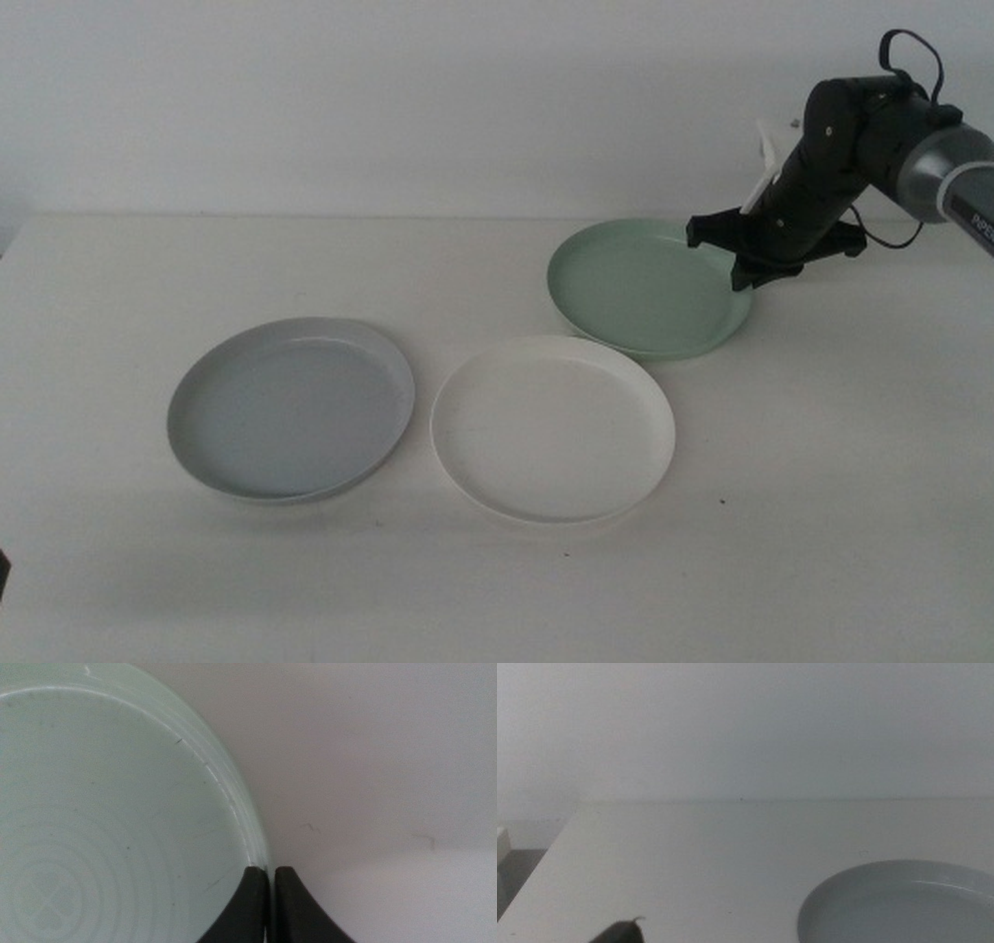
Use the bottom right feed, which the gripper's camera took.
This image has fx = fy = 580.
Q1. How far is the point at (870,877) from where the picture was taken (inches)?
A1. 18.0

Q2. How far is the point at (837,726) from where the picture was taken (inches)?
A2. 23.6

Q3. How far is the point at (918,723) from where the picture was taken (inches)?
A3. 23.3

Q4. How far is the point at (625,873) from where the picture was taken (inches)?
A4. 20.2

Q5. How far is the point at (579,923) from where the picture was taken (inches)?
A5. 17.7

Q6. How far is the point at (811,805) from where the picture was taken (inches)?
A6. 24.6

